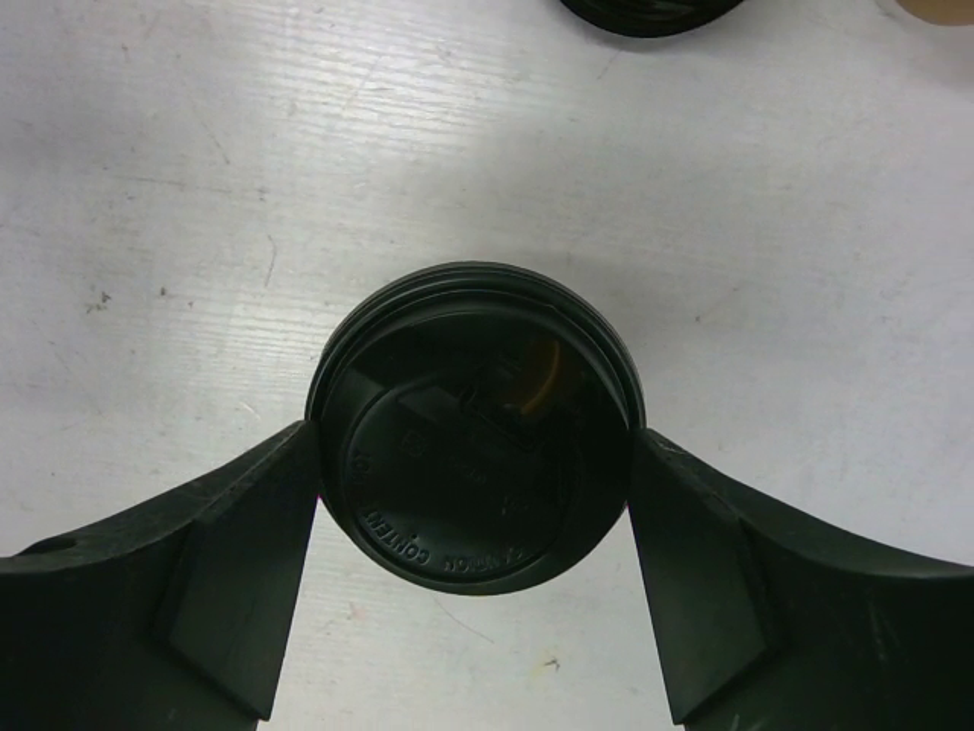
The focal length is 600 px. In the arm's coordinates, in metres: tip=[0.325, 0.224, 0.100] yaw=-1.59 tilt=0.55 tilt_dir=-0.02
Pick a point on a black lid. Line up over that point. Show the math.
Black lid: pixel (475, 399)
Where the gripper would land: (472, 438)
Offset right in the picture ≈ 0.001 m
Offset up in the picture ≈ 0.013 m
Picture right, in the arm's axes = (cos(yaw), sin(yaw)) = (cos(-1.59), sin(-1.59)) = (-0.019, -1.000)
Picture up, in the arm's axes = (-sin(yaw), cos(yaw)) = (1.000, -0.019)
Move = offset right × picture right + offset up × picture up = 0.001 × (-0.019, -1.000) + 0.013 × (1.000, -0.019) = (0.013, -0.001) m
Goal = tip + move = (0.325, 0.224) + (0.013, -0.001) = (0.338, 0.223) m
Length of the move = √(0.013² + (-0.001)²) = 0.013 m
Lined up before the move (within 0.02 m)? 0.013 < 0.02, so yes
